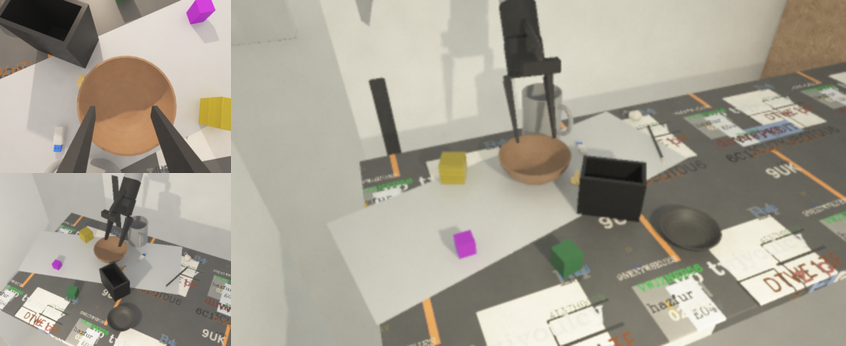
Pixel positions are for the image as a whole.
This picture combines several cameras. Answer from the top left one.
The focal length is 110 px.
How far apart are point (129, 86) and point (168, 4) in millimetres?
196

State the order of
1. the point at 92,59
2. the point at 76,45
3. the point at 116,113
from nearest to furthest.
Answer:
the point at 76,45
the point at 116,113
the point at 92,59

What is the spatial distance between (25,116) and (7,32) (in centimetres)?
18.3

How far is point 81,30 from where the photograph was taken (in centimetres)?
15.4

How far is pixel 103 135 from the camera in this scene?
0.168 m

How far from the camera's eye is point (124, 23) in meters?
0.230

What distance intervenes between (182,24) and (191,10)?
0.089 ft

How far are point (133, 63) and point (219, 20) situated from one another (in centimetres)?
21.2

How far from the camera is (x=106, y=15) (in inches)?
9.22

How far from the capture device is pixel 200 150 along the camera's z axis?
0.187 m

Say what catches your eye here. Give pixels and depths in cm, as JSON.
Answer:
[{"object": "block", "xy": [215, 112], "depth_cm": 16.3}, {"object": "bin", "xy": [54, 26], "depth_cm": 22.9}, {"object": "plug", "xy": [59, 138], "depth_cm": 18.6}, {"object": "cube", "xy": [200, 11], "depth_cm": 19.8}, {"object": "bowl", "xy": [126, 103], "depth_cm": 19.8}]

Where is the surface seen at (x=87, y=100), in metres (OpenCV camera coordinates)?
(-0.044, 0.022, 0.178)

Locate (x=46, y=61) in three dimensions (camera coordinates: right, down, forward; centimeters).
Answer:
(-13.7, -4.8, 21.9)

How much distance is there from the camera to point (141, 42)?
0.222m

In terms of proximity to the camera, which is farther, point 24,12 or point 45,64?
point 45,64

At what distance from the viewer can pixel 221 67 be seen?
20.9 centimetres

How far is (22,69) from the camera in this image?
0.719 ft

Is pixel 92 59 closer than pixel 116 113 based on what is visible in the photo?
No
